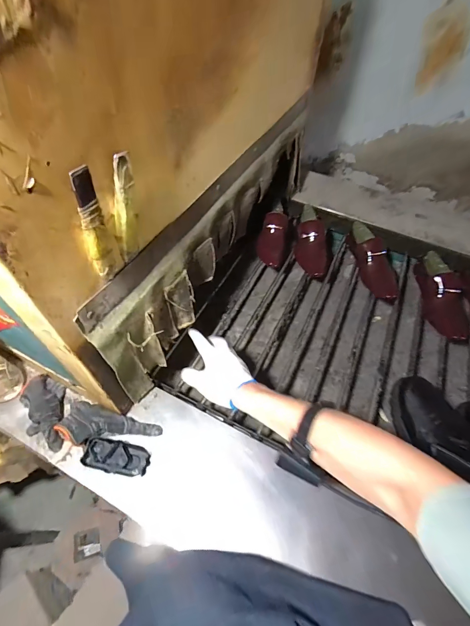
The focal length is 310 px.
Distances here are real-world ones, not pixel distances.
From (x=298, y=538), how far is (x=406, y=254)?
886 mm

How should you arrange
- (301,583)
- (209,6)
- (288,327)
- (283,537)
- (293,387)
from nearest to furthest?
1. (209,6)
2. (301,583)
3. (283,537)
4. (293,387)
5. (288,327)

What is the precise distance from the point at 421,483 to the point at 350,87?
90.17 inches

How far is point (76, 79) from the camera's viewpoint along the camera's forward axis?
0.27 metres

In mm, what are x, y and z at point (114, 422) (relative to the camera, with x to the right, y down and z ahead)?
(-224, 203, 577)

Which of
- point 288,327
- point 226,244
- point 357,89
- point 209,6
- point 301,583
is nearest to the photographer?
point 209,6

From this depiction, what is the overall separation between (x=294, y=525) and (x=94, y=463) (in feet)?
1.20

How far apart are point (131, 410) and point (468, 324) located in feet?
2.95

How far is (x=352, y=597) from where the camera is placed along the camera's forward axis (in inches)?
18.24

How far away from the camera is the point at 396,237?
103.2 centimetres

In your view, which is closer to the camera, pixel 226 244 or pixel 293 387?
pixel 226 244

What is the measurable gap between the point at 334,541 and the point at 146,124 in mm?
684

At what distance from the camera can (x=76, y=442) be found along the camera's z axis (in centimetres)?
55.2

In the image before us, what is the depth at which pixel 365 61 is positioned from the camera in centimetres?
186.2

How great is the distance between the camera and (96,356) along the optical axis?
43.9 centimetres

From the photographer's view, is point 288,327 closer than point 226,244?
No

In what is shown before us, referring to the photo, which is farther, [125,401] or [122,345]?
[125,401]

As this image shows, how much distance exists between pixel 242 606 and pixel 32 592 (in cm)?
80.2

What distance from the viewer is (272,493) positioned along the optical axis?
1.856 feet

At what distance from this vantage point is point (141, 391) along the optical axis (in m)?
0.62

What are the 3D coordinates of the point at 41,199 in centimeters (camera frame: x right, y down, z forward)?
(-17.6, -10.3, 28.3)

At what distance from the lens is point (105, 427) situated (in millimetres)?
575

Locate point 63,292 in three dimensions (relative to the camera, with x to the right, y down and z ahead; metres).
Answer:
(-0.194, -0.023, 0.352)
